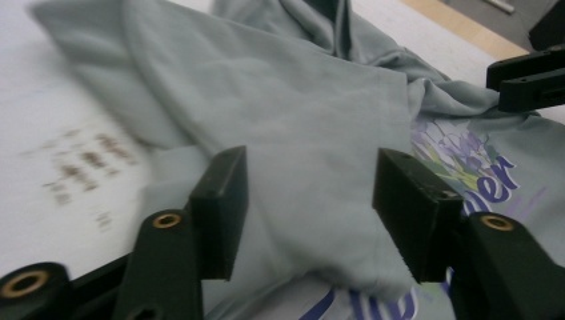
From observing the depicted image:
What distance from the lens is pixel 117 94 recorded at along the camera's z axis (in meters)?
0.161

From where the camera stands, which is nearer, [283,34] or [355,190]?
[355,190]

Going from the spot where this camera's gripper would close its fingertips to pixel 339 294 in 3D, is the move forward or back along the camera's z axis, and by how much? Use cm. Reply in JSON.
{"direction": "forward", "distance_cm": 1.9}

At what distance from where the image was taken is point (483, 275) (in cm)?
5.9

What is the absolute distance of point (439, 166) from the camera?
0.196 m

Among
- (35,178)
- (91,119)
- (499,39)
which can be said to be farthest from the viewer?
(499,39)

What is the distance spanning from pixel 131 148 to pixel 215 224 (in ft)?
0.356

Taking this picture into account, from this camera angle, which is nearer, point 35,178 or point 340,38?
point 35,178

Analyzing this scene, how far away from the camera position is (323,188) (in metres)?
0.131

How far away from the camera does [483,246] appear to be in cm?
6.0

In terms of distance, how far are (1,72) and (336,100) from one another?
7.69 inches

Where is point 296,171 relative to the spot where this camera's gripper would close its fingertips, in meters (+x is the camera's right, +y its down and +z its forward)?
(-0.004, -0.003, 0.021)

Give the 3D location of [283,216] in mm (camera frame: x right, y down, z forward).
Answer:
(0, 21, 110)

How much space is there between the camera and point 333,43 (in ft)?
0.679

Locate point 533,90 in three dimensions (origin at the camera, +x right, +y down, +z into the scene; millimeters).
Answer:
(163, -46, 187)

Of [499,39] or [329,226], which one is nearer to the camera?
[329,226]

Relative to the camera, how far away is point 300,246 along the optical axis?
0.339 ft

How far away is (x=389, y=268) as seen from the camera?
113mm

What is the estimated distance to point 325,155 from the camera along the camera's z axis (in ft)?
0.483

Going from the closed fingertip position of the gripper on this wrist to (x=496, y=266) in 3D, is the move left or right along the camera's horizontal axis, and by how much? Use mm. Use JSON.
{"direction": "right", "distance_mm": 31}

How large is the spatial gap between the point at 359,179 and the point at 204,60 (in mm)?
110

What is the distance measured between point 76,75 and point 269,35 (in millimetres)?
122

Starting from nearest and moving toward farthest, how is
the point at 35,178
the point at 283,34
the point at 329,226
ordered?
the point at 329,226 < the point at 35,178 < the point at 283,34

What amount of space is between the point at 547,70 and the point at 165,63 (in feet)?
0.866

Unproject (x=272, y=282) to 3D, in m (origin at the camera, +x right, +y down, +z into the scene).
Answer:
(-0.004, 0.043, 0.102)

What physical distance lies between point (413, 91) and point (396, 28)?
14.0 centimetres

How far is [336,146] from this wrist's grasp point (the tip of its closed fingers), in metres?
0.047
